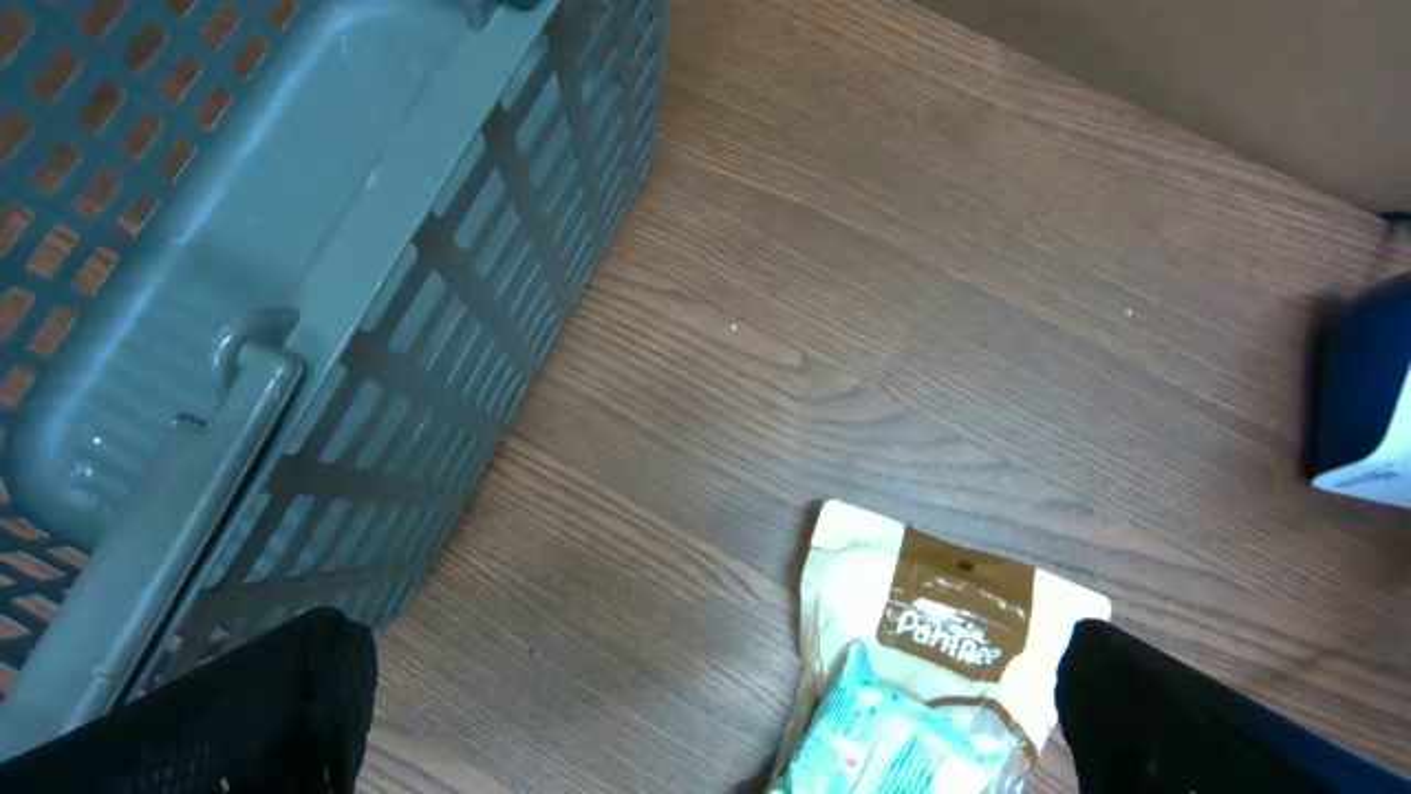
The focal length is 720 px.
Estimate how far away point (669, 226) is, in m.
0.440
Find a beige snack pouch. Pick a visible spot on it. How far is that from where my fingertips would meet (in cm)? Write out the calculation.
Where the fingertips would meet: at (701, 652), depth ≈ 9.5 cm
Beige snack pouch: at (949, 618), depth ≈ 35.5 cm
Forward = object depth - fingertip depth = 35.5 - 9.5 = 26.0 cm
Right of the fingertips ≈ 12.1 cm
Down from the fingertips ≈ 7.5 cm
Total distance = √(forward² + right² + down²) = √(26.0² + 12.1² + 7.5²) = 29.6 cm
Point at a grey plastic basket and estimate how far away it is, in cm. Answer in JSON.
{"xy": [320, 184], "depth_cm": 42.7}
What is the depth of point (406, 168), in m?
0.189
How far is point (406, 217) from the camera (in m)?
0.187
